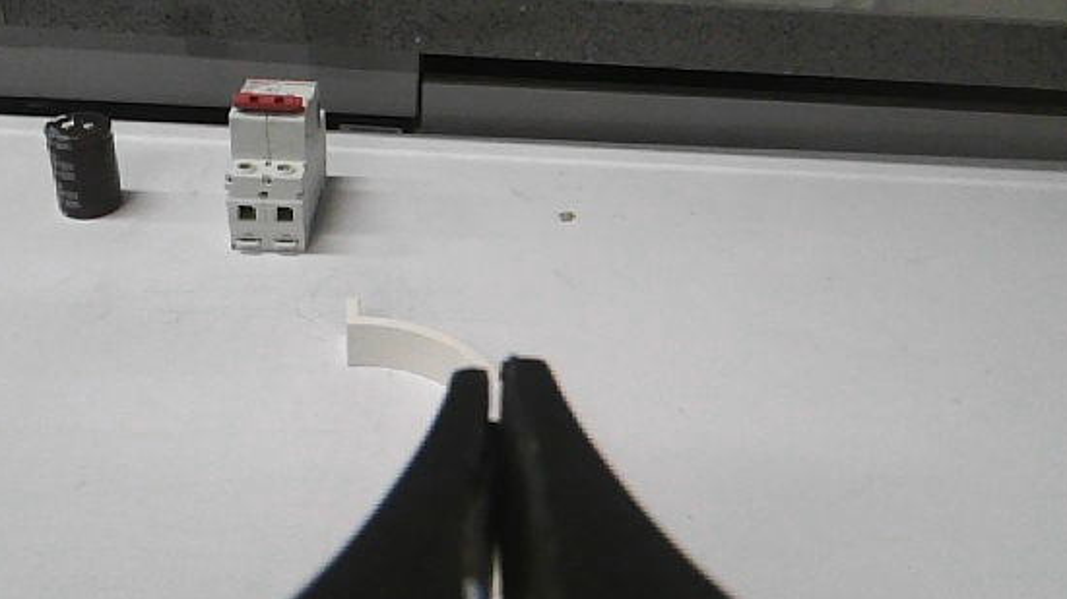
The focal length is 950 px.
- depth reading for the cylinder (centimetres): 46.2
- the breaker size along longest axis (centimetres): 8.2
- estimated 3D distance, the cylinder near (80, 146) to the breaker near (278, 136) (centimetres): 9.8
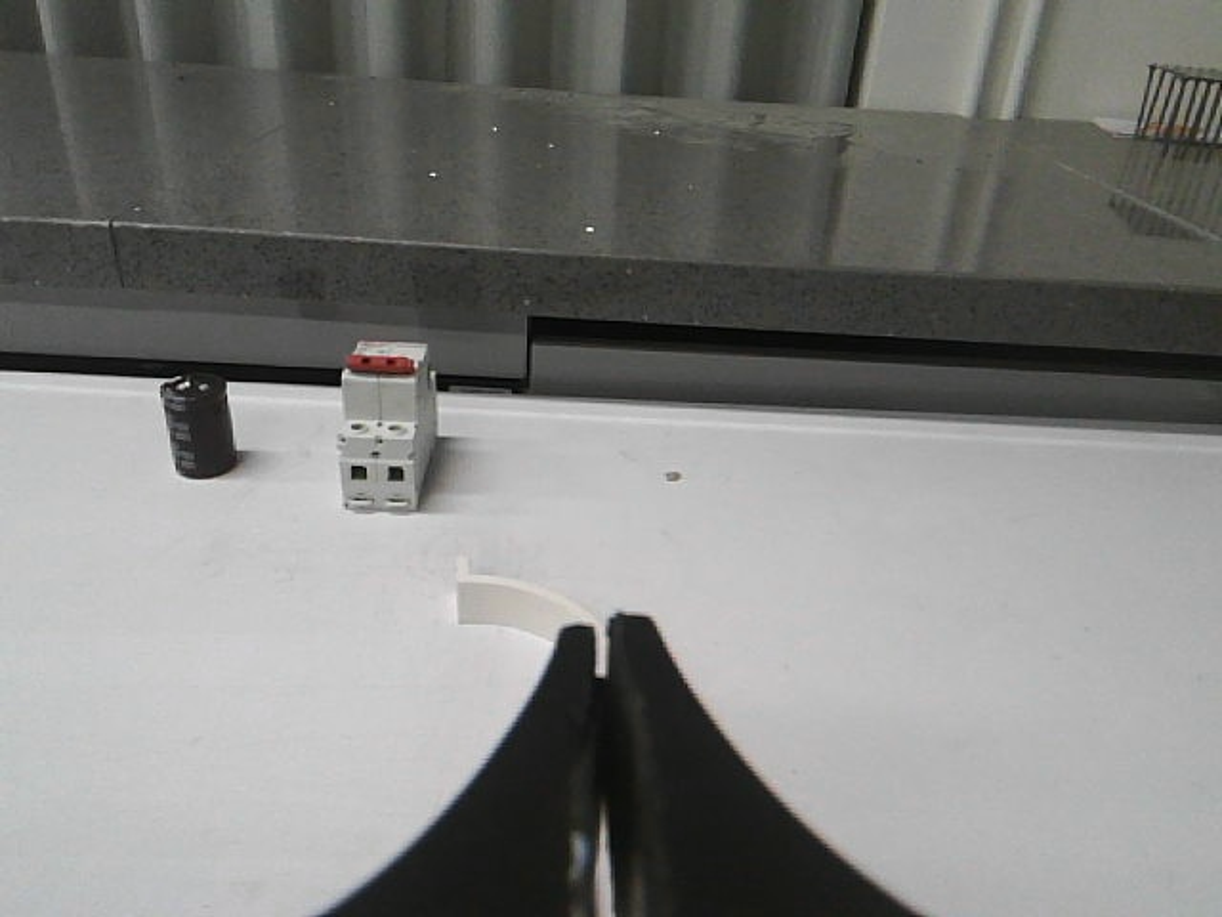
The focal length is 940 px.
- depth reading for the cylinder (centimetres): 46.2
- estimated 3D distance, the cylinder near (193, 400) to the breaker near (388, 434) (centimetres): 10.0
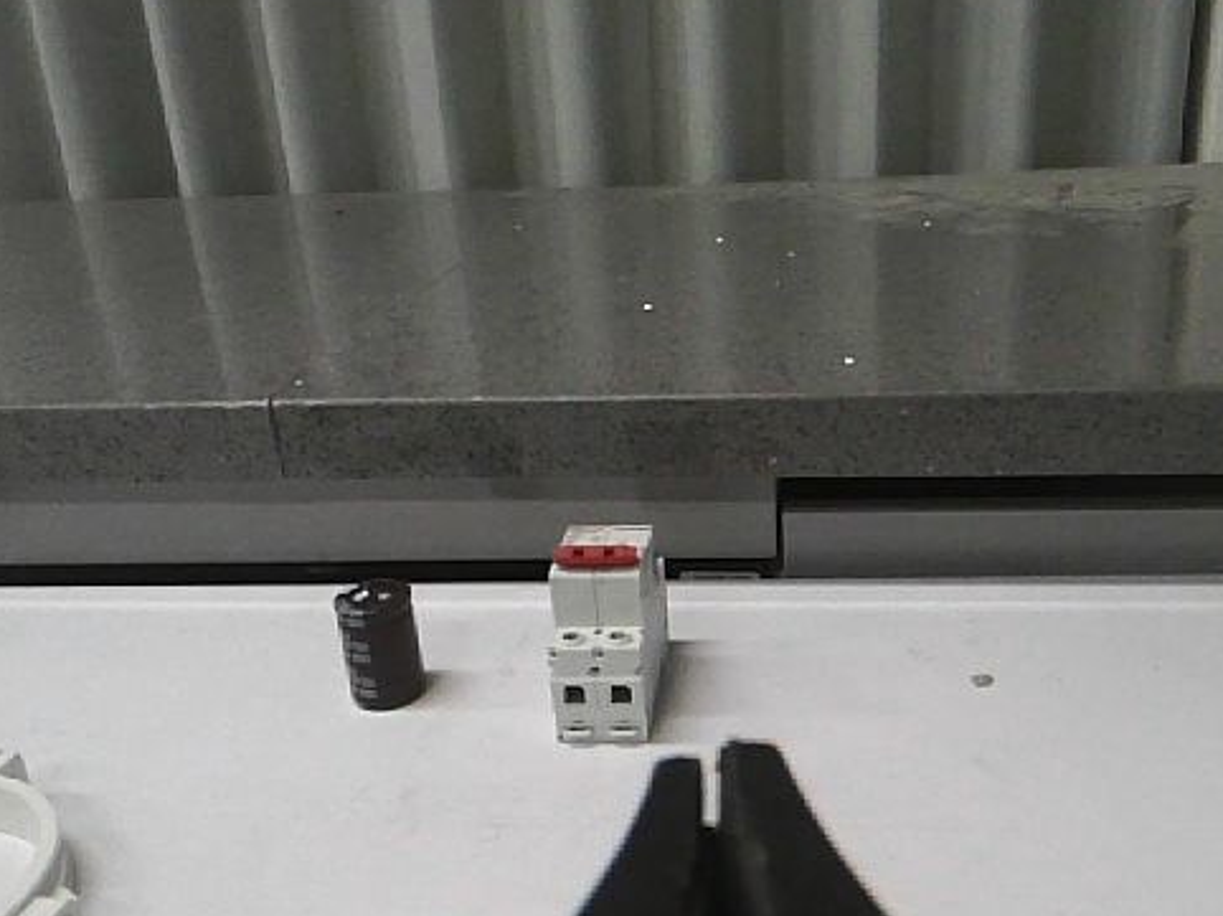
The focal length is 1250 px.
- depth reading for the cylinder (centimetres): 49.3
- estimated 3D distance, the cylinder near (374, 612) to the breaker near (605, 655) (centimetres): 9.9
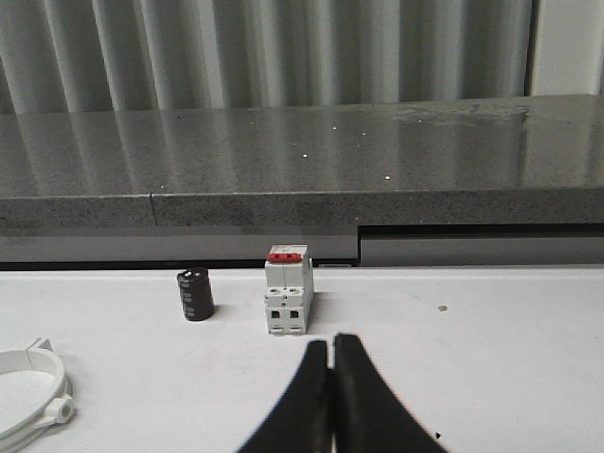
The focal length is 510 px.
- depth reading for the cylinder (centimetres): 49.3
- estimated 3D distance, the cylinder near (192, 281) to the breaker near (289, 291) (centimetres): 9.8
